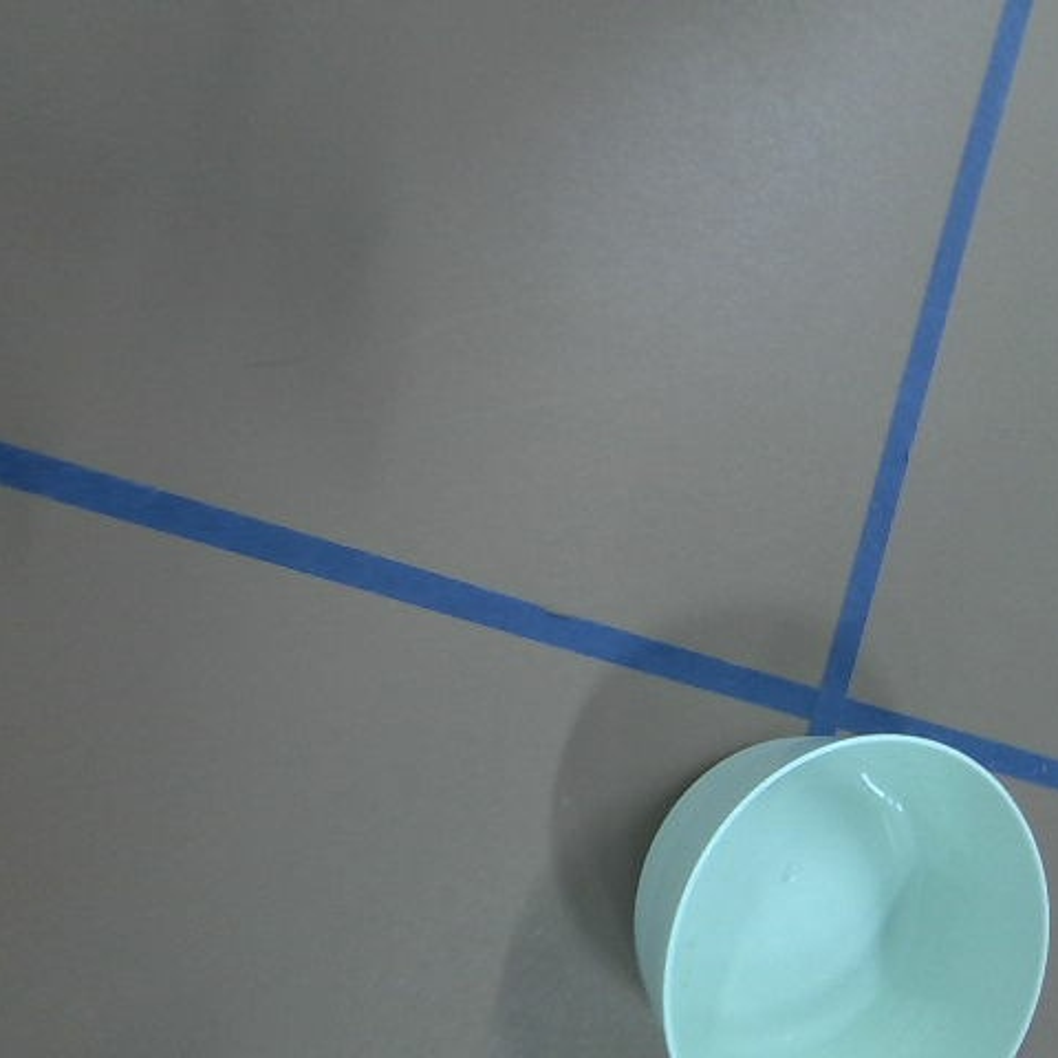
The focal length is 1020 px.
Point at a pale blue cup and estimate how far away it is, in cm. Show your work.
Pixel: (843, 898)
Edge pixels: (638, 895), (1045, 895)
Size in pixels = 1045 - 638 = 407 px
Real size ≈ 11.5 cm
Distance = focal length · real size / size in pixels = 1020 · 11.5 / 407 = 28.8 cm
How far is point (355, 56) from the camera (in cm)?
26.8
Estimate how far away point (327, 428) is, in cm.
26.8
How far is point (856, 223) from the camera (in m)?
0.31
